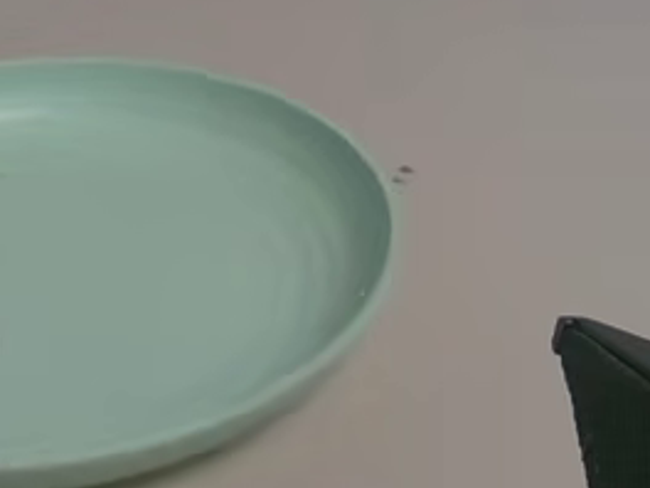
The depth of the spot at pixel [274, 144] is 0.317 metres.
Measured in 3D, the distance from the spot at pixel [244, 20] to the spot at pixel [92, 3] is 0.071 metres.
Measured from the camera, the spot at pixel [244, 20] is 0.421 metres away.
